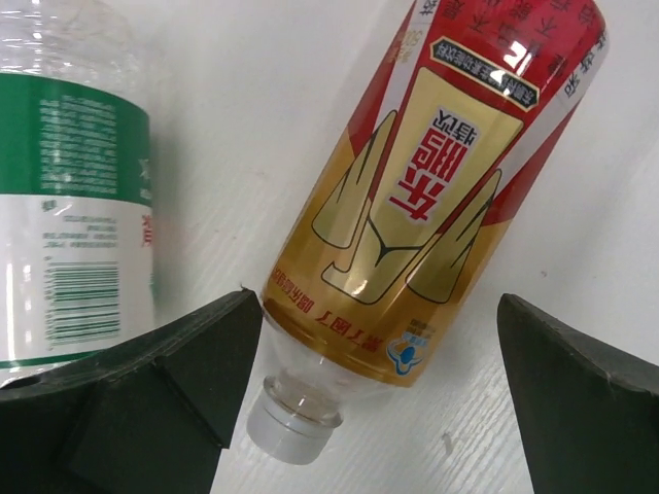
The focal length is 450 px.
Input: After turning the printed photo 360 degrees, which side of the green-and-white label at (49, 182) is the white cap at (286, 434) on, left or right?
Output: right
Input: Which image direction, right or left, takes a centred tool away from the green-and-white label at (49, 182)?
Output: right
